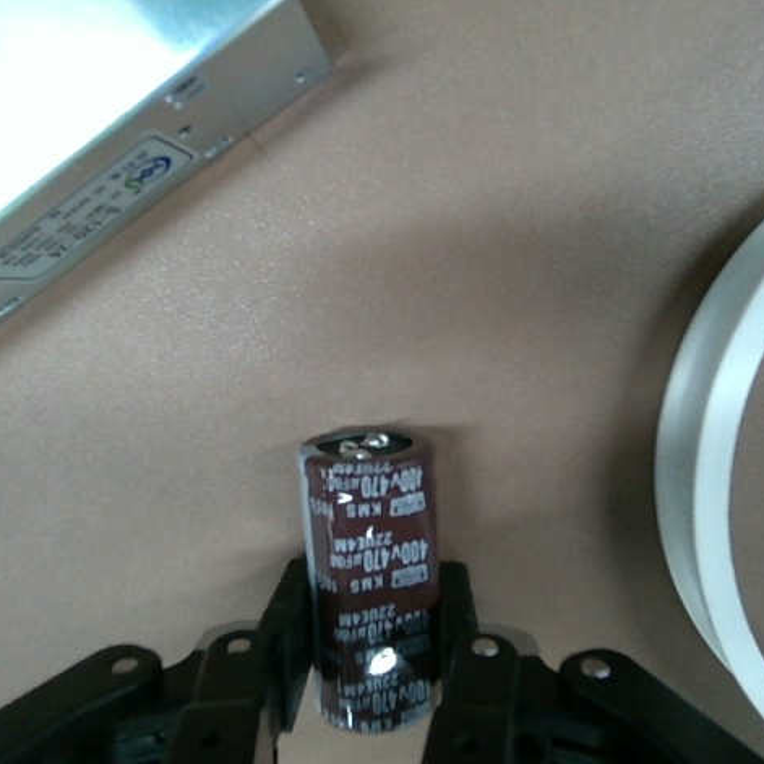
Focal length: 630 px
real length of the dark brown cylindrical capacitor at (365, 578) ... 65 mm
width across the dark brown cylindrical capacitor at (365, 578) ... 29 mm
lens-to-dark brown cylindrical capacitor at (365, 578) distance ... 131 mm
